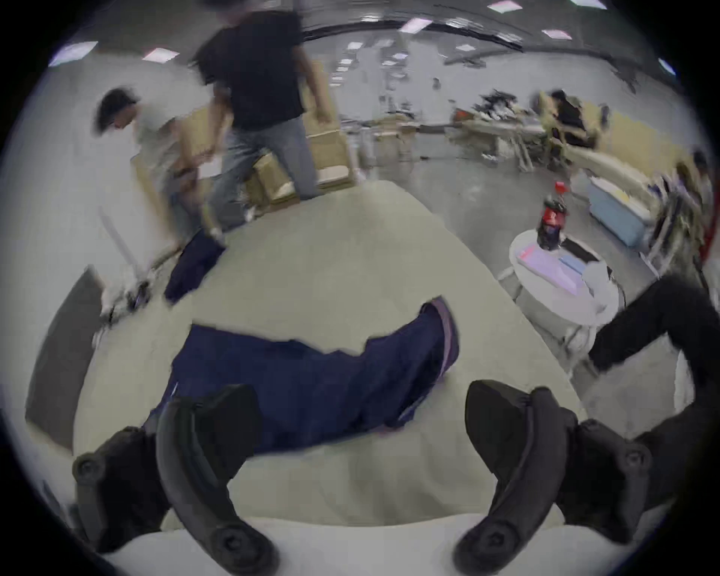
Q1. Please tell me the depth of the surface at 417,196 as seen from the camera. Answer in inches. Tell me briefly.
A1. Around 69.4 in.

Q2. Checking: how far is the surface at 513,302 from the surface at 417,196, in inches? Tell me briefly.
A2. They're about 67.7 in apart.

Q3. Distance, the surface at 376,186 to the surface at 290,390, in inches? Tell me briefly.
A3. 31.2 in or so.

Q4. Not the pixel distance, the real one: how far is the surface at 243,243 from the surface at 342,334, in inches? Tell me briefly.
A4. It comes to 23.2 in.

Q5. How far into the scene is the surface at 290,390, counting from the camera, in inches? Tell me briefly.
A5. Around 10.1 in.

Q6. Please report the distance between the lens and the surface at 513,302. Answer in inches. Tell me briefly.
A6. Maybe 11.6 in.

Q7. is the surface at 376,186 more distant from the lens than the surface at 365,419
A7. Yep

